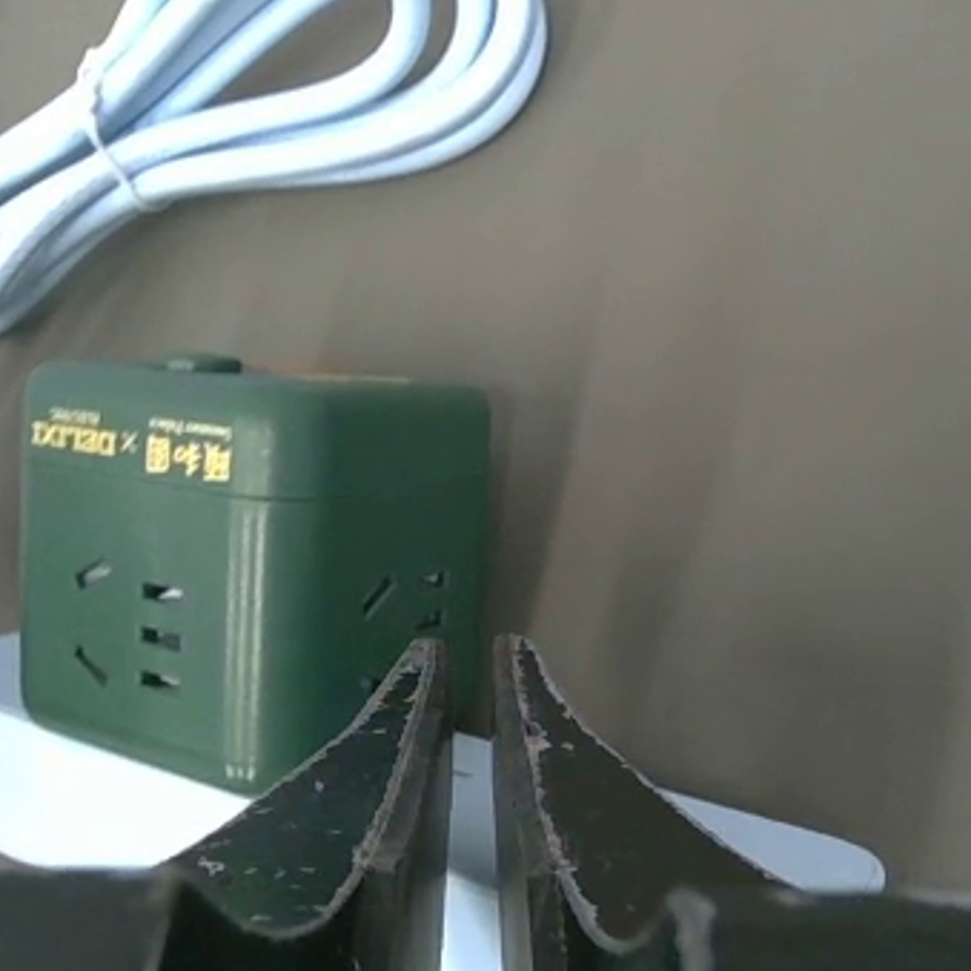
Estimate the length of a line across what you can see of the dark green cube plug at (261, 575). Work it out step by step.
Real size ≈ 7.1 cm
Endpoints: (25, 572), (483, 579)
Apparent size = √((483 − 25)² + (579 − 572)²) = 458 px
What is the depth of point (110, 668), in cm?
16.1
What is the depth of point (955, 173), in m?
0.177
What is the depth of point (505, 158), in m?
0.218
